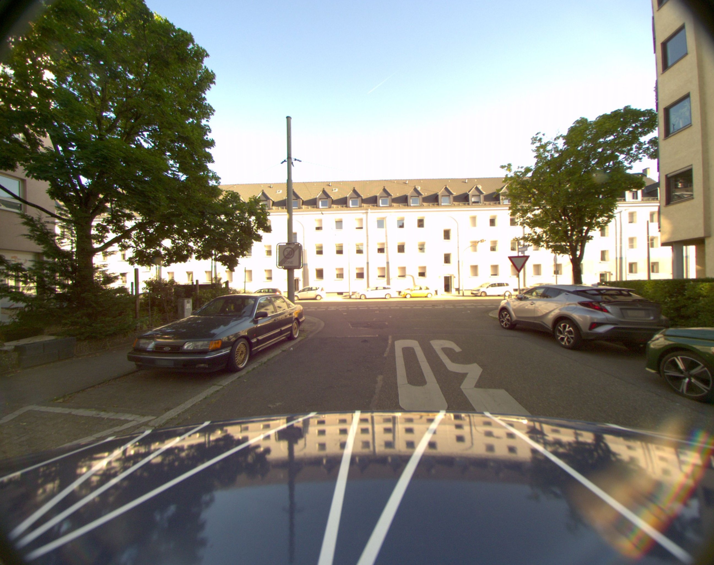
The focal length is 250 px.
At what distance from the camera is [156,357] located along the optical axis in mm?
4006

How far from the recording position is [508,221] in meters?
31.0

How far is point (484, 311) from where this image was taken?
14561 mm

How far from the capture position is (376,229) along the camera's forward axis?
31280mm

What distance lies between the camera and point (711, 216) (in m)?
8.87

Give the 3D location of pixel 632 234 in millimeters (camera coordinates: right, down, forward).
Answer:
(33579, -6172, 30757)

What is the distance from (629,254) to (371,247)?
104 ft

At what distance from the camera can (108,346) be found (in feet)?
19.6

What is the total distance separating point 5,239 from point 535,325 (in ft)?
64.2

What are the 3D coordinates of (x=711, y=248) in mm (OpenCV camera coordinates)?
(12518, -1284, 8888)

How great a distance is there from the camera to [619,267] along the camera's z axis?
30.8 meters

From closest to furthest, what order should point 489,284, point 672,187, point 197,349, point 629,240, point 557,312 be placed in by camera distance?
1. point 197,349
2. point 557,312
3. point 672,187
4. point 489,284
5. point 629,240

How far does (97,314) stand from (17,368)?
166 centimetres

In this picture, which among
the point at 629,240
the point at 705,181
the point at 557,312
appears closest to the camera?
the point at 557,312

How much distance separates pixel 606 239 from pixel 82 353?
148 feet

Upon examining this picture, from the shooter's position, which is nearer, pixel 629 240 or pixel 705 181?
pixel 705 181

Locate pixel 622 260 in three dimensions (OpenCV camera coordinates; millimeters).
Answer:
(32354, -3007, 30759)

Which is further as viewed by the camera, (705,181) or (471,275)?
(471,275)

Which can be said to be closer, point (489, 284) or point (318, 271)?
point (489, 284)

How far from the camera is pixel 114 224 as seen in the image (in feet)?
34.6

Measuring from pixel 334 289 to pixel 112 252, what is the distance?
85.1 ft

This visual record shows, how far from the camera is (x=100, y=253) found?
5.40 m

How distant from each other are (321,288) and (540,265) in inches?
1069
